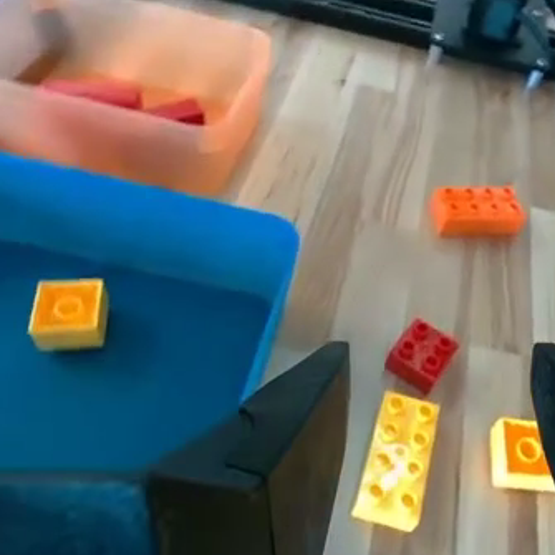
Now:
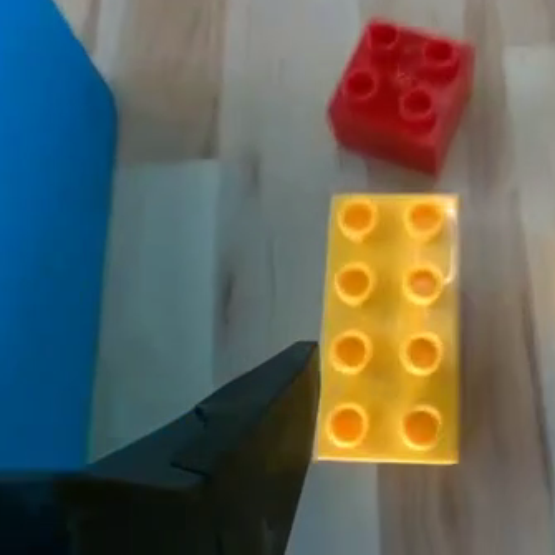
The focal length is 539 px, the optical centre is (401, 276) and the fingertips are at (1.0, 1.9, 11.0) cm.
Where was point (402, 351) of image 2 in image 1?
[405, 466]
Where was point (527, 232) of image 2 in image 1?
[465, 433]
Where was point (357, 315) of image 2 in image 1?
[388, 445]
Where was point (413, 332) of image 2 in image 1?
[411, 458]
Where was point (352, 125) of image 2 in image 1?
[400, 363]
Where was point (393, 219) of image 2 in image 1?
[411, 408]
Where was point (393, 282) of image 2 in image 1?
[406, 435]
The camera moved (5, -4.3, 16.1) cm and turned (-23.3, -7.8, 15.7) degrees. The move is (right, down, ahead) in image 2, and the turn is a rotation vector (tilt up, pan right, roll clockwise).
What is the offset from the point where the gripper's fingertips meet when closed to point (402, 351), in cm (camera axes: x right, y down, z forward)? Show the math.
Same point in image 1: (405, 466)
Lens distortion: small
With the camera's turn undone = (405, 466) rotated by (23.3, 7.8, -15.7) degrees = (497, 225)
Shift in y = 225 - 351 = -126 px
Pixels from centre = 225 - 276 = -51 px
Depth = (focal length * move down - pixels from centre * move ahead) / shift = (539 * (-4.3) - (-51) * 16.1) / (-126) = (-2317.7 - (-821.1)) / (-126) = -1496.6 / (-126) = 11.9 cm
Right of the camera = (x - centre x) * depth / focal length = (402 - 401) * 11.9 / 539 = 0.0 cm
Down from the camera = (y - centre y) * depth / focal length = (351 - 276) * 11.9 / 539 = 1.7 cm
Offset = (right, down, depth) - fingertips = (0.0, 1.7, 11.9) - (1.0, 1.9, 11.0) = (-1.0, -0.2, 0.9) cm
Between the fingers? maybe
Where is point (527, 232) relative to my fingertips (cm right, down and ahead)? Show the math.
Same point in image 1: (465, 433)
Lens distortion: small
With the camera's turn undone = (465, 433) rotated by (23.3, 7.8, -15.7) degrees = (549, 179)
Shift in y = 179 - 232 = -53 px
Pixels from centre = 179 - 276 = -97 px
Depth = (focal length * move down - pixels from centre * move ahead) / shift = (539 * (-4.3) - (-97) * 16.1) / (-53) = (-2317.7 - (-1561.7)) / (-53) = -756 / (-53) = 14.3 cm
Right of the camera = (x - centre x) * depth / focal length = (527 - 401) * 14.3 / 539 = 3.3 cm
Down from the camera = (y - centre y) * depth / focal length = (232 - 276) * 14.3 / 539 = -1.2 cm
Offset = (right, down, depth) - fingertips = (3.3, -1.2, 14.3) - (1.0, 1.9, 11.0) = (2.3, -3.1, 3.3) cm
Between the fingers? no
